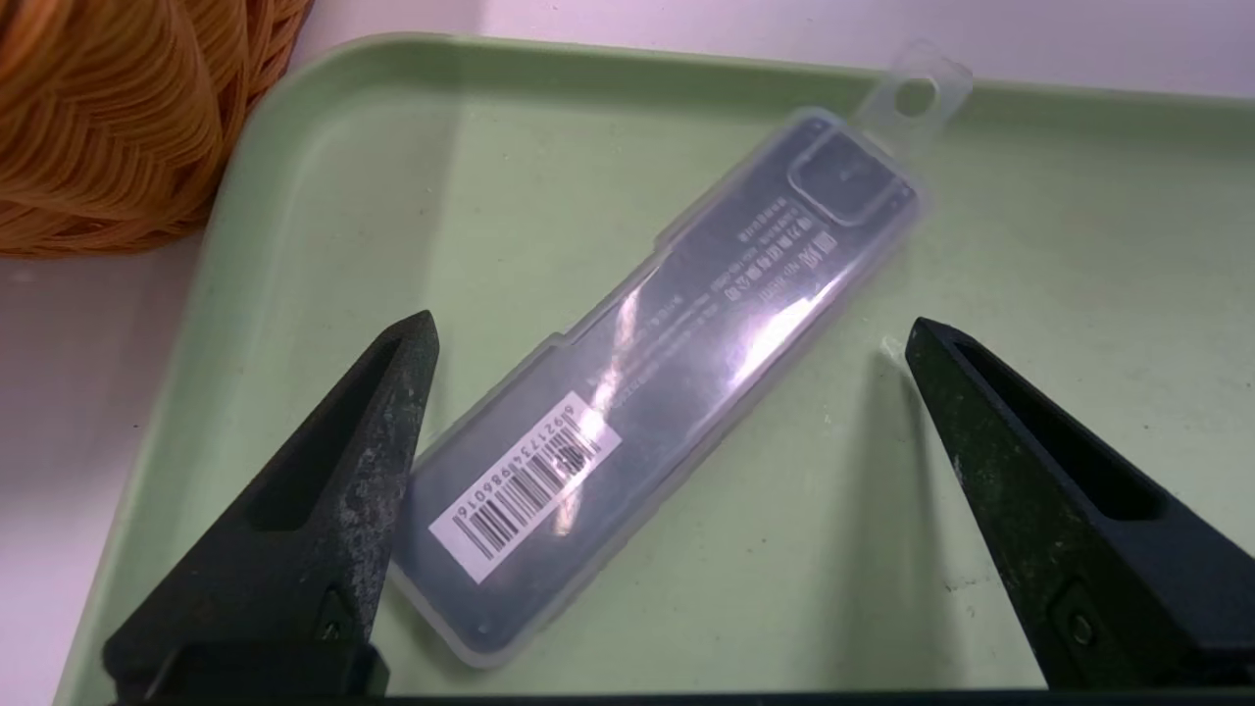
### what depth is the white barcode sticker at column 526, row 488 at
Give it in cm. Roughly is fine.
11 cm

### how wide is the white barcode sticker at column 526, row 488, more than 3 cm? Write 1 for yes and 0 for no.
0

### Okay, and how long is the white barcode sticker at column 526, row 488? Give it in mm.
34 mm

